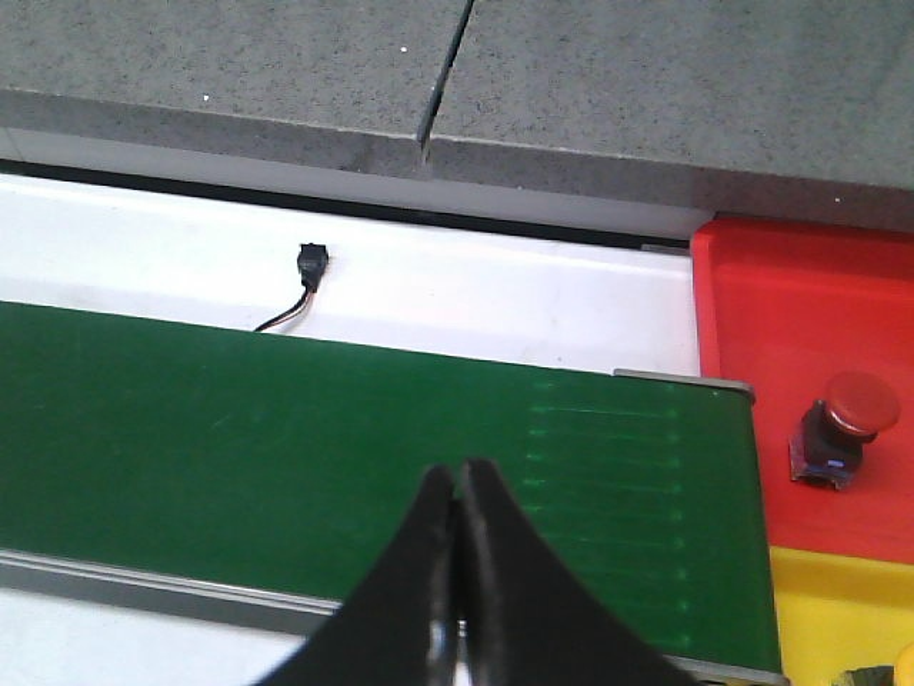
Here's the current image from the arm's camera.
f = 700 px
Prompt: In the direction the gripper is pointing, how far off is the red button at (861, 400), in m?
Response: 0.235 metres

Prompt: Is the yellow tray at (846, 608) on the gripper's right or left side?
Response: right

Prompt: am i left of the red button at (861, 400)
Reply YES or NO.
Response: YES

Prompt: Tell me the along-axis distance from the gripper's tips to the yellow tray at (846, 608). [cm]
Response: 19.8 centimetres

